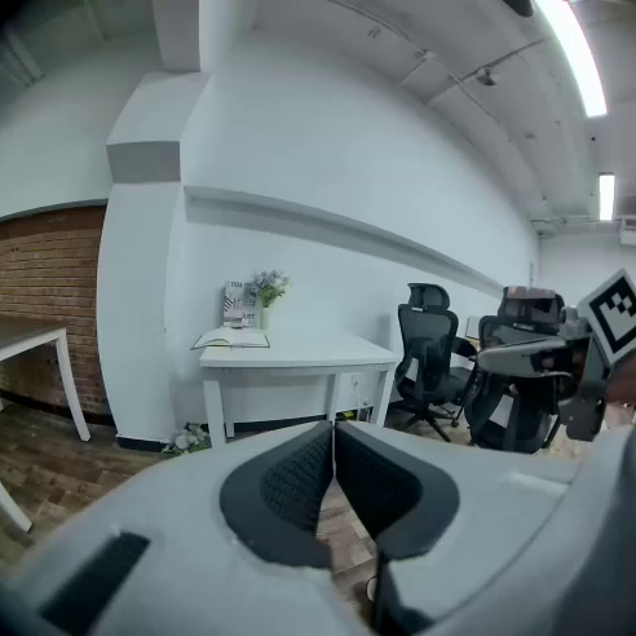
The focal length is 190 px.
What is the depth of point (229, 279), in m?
1.031
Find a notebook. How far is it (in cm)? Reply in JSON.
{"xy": [232, 340], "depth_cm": 72.5}
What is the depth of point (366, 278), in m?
1.399
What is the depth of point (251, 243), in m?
1.045
